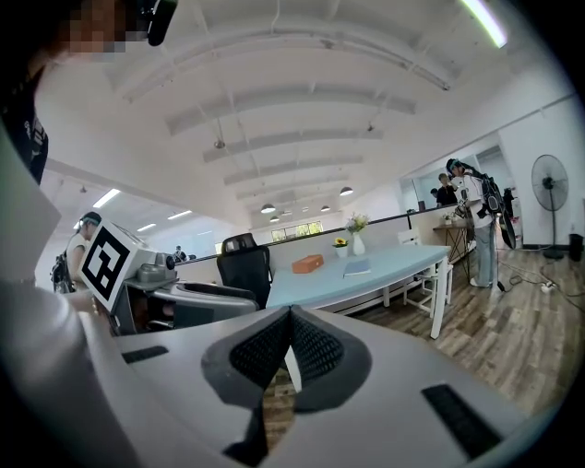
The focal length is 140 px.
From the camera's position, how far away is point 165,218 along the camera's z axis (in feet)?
14.161

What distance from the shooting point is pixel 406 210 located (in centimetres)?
393.4

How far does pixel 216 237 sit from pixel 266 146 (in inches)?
151.74

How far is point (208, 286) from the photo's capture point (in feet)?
0.544

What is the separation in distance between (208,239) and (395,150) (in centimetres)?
727.0

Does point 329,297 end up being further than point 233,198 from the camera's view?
No

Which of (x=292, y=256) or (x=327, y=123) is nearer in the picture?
(x=292, y=256)

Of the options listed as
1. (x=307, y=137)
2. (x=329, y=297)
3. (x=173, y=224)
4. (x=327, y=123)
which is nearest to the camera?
(x=329, y=297)

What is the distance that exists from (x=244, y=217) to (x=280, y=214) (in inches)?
69.06

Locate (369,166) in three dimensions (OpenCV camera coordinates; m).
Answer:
(3.010, -2.678, 4.765)

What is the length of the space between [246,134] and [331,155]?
2845mm

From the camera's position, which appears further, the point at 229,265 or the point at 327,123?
the point at 327,123

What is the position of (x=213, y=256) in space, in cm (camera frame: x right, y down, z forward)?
(-79.8, 22.5, 128.8)

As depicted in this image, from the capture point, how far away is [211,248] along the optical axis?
16.575ft

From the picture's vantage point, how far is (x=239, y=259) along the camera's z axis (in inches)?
47.47

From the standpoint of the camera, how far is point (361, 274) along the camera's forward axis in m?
0.678

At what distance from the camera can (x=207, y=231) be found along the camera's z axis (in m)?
4.952

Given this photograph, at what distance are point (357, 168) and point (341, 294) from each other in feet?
19.601

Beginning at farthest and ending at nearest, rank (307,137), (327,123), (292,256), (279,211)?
1. (279,211)
2. (307,137)
3. (327,123)
4. (292,256)

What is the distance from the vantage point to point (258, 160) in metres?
3.949

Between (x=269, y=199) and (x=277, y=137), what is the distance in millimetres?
2997

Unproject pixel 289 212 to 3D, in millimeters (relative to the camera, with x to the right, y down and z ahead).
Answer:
(-157, -1055, 6717)

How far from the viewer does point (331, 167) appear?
4.842 metres
